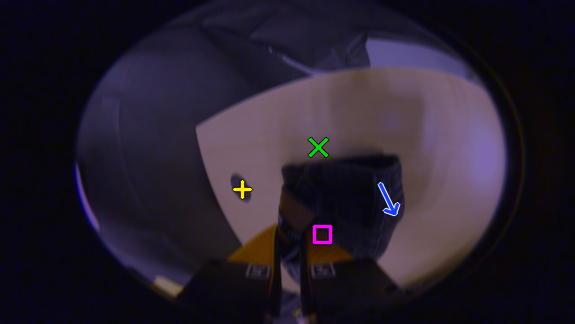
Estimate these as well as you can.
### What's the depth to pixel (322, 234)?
0.107 metres

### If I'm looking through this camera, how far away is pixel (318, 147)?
0.137 metres

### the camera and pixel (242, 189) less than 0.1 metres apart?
nope

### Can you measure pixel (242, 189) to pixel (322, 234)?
0.173 metres

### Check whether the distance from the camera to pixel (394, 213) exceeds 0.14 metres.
nope

